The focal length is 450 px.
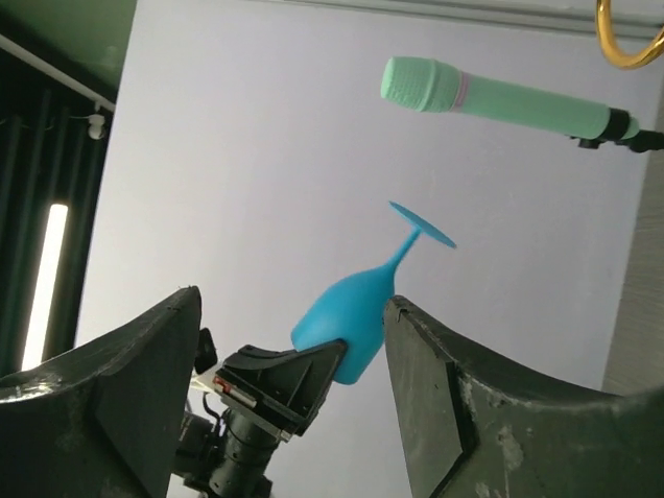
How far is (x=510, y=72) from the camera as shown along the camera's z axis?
80.3cm

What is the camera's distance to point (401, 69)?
0.388 metres

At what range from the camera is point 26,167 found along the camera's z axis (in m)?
2.000

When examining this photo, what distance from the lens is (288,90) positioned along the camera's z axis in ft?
2.721

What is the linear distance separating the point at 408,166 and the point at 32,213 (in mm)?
2029

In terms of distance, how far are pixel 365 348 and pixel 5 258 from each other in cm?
221.1

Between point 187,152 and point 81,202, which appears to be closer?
point 187,152

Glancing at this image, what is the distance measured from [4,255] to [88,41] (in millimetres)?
1046

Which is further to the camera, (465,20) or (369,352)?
(465,20)

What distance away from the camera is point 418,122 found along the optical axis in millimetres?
814

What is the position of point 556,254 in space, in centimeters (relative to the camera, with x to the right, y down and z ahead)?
(38.3, 0.9, 79.9)

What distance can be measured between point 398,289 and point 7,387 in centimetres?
77.2

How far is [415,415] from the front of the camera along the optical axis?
0.357ft

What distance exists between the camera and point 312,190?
32.57 inches

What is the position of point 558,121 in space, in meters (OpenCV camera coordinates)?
(0.200, -0.113, 0.414)

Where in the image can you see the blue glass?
[356, 307]

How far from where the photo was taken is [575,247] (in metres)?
0.797

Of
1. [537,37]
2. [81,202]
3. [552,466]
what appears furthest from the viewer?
[81,202]
